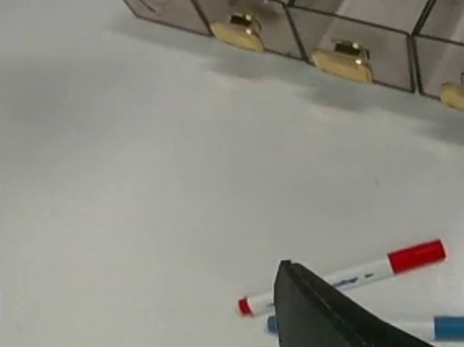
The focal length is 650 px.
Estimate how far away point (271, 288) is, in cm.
39.8
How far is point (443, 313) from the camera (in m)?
0.35
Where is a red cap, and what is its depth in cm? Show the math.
Location: (410, 257)
Edge pixels: (391, 264), (443, 249)
Size in pixels = sqrt((443 - 391)^2 + (264 - 249)^2) = 54 px
Real size: about 2.9 cm
Distance from the camera = focal length * real size / size in pixels = 650 * 2.9 / 54 = 34.9 cm
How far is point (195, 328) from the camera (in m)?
0.41
